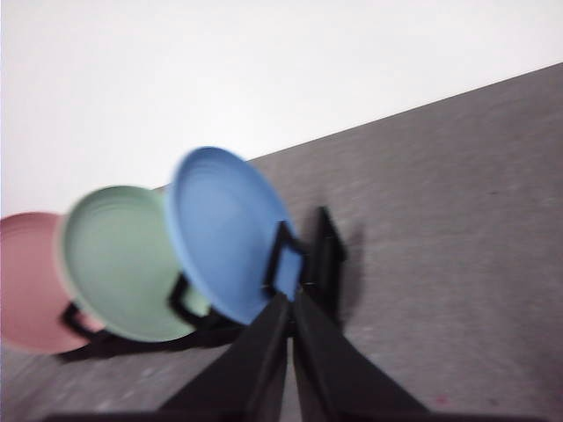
Along the camera's viewing axis, the spot at pixel column 458, row 383 is 13 in out.
Measured from the camera, the farther of the spot at pixel column 274, row 72 and the spot at pixel column 233, row 250 is the spot at pixel column 274, row 72.
The spot at pixel column 149, row 178 appears at a camera distance of 36 in.
Measured from the camera, the farther of the spot at pixel column 254, row 270 and the spot at pixel column 91, row 339 is the spot at pixel column 91, row 339.
The z-distance from the camera to the spot at pixel column 148, row 244 is 19 in.
The actual distance between the spot at pixel column 233, row 250 and the spot at pixel column 148, row 244 is close to 5 in.
